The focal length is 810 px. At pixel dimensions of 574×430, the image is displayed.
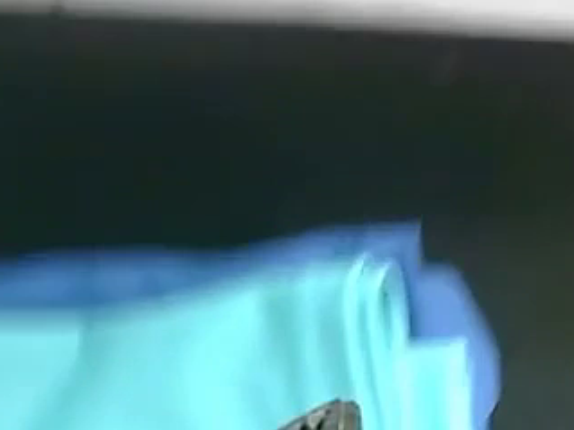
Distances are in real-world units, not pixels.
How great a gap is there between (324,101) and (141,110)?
0.245ft

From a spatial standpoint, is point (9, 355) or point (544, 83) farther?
point (544, 83)

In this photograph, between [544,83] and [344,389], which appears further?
[544,83]

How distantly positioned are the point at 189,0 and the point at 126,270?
0.128 m

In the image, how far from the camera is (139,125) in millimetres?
323

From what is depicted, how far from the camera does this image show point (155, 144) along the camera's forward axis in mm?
321

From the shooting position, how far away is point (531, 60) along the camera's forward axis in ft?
1.269

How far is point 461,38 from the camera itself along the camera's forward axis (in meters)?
0.385

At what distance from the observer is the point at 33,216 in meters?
0.299

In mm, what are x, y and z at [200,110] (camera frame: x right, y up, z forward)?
(-33, 41, 332)

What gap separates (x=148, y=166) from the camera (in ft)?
1.037

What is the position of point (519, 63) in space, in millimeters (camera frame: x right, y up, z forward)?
(109, 71, 384)

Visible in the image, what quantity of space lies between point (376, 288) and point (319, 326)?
0.086 ft

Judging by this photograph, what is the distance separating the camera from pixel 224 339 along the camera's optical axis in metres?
0.293

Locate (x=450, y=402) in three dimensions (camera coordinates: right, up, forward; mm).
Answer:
(59, -68, 288)

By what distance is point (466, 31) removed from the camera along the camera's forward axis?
0.390 meters

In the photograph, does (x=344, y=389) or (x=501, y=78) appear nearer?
(x=344, y=389)

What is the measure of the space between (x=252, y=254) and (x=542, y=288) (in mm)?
120

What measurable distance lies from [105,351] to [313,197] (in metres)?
0.099

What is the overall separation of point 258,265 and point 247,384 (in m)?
0.047

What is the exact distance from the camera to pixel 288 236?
0.316 metres
